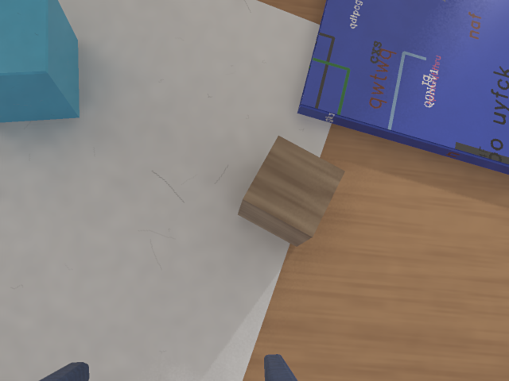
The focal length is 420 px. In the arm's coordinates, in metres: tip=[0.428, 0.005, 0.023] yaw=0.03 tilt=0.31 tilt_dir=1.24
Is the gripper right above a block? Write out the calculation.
Block: pixel (290, 192)
Where the gripper would land: (187, 345)
Gap right in the picture ≈ 0.046 m
Gap up in the picture ≈ 0.063 m
Picture right, in the arm's axes = (cos(yaw), sin(yaw)) = (cos(0.03), sin(0.03)) = (1.000, 0.030)
Picture up, in the arm's axes = (-sin(yaw), cos(yaw)) = (-0.030, 1.000)
Move = gap right × picture right + gap up × picture up = 0.046 × (1.000, 0.030) + 0.063 × (-0.030, 1.000) = (0.044, 0.064) m
New position = tip + move = (0.428, 0.005) + (0.044, 0.064) = (0.472, 0.069) m
Distance to move = √(0.044² + 0.064²) = 0.078 m
Lined up (within 0.02 m)? 0.078 ≥ 0.02, so no
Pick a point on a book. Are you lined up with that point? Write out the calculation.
Book: pixel (416, 75)
Where the gripper would land: (187, 345)
Gap right in the picture ≈ 0.125 m
Gap up in the picture ≈ 0.134 m
Picture right, in the arm's axes = (cos(yaw), sin(yaw)) = (cos(0.03), sin(0.03)) = (1.000, 0.030)
Picture up, in the arm's axes = (-sin(yaw), cos(yaw)) = (-0.030, 1.000)
Move = gap right × picture right + gap up × picture up = 0.125 × (1.000, 0.030) + 0.134 × (-0.030, 1.000) = (0.121, 0.138) m
New position = tip + move = (0.428, 0.005) + (0.121, 0.138) = (0.549, 0.143) m
Distance to move = √(0.121² + 0.138²) = 0.184 m
Lined up (within 0.02 m)? 0.184 ≥ 0.02, so no
